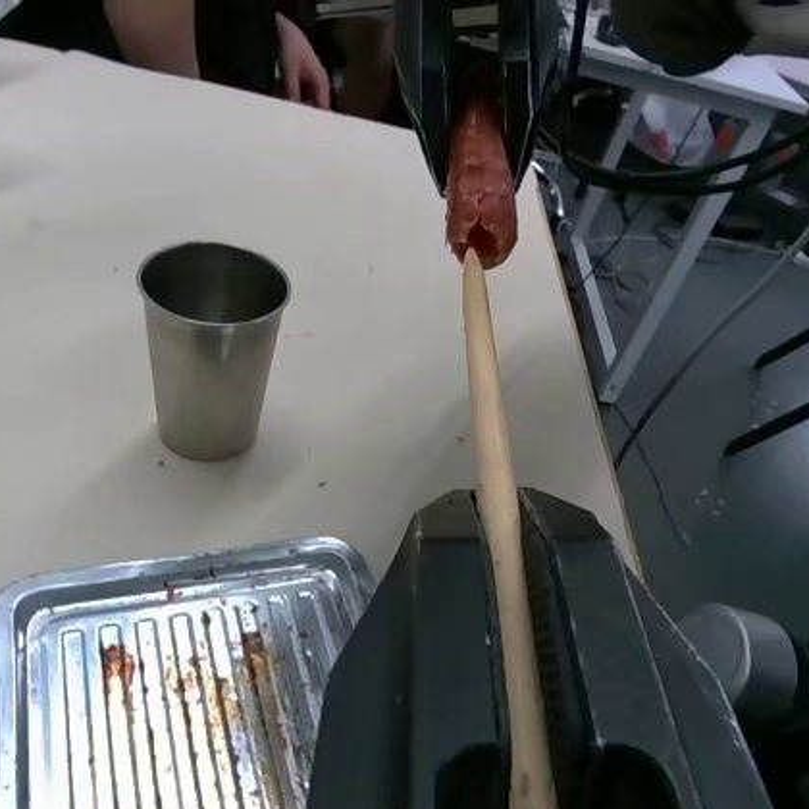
**Question:** Can the hand, opened 9 centimeters, get around the cup?
A) Yes B) No
**Answer:** A

